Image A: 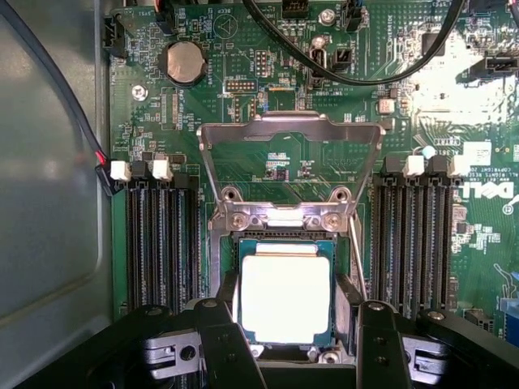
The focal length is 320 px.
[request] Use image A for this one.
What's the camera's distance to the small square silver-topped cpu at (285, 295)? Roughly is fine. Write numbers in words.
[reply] Fifteen centimetres.
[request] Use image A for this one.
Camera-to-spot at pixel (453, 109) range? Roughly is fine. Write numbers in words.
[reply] Sixteen centimetres.
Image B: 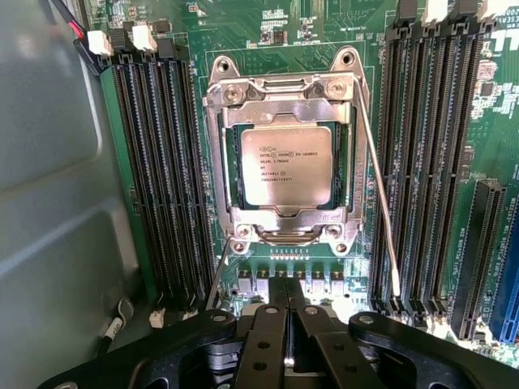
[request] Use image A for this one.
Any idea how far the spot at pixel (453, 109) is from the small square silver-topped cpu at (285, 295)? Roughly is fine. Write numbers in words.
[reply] Twelve centimetres.
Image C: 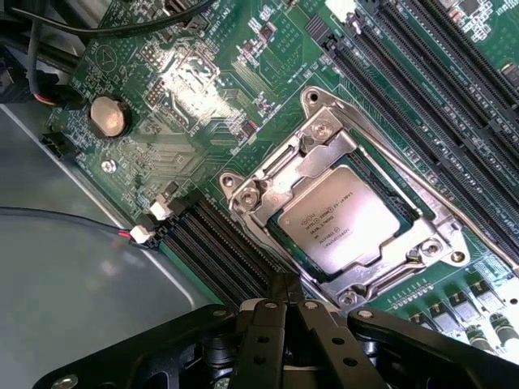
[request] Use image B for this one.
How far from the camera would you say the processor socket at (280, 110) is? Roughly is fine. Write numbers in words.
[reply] Fifteen centimetres.
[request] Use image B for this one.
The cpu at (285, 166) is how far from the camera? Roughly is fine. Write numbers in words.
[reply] Fifteen centimetres.
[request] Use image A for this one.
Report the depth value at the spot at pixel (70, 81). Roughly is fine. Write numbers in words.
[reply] Fourteen centimetres.
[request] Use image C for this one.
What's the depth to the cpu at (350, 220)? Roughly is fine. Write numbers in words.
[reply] Fourteen centimetres.
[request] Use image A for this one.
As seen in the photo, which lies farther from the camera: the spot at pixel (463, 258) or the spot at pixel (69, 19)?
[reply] The spot at pixel (463, 258).
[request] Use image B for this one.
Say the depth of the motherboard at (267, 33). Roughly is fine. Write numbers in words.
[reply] Fourteen centimetres.
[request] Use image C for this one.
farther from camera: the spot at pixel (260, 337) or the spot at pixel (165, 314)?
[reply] The spot at pixel (165, 314).
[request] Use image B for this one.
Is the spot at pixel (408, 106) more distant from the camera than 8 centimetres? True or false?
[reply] True.
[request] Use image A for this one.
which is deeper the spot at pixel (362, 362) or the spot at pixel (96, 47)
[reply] The spot at pixel (96, 47).
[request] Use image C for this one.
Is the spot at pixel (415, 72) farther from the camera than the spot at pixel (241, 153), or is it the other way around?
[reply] The spot at pixel (241, 153).
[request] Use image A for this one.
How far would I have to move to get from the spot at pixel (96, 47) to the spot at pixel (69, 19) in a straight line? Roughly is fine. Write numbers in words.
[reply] Two centimetres.
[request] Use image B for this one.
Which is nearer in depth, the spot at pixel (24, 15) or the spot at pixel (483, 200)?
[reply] The spot at pixel (24, 15).
